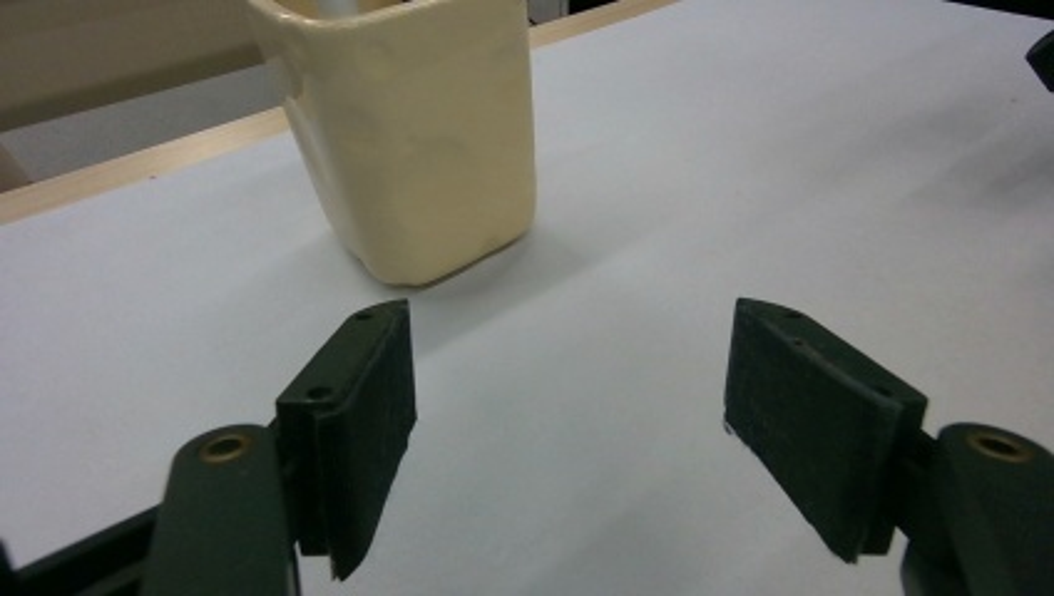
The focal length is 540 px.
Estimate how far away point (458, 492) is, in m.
0.17
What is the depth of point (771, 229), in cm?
25.3
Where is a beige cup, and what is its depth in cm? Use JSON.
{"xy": [403, 75], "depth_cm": 16.9}
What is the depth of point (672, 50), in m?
0.42
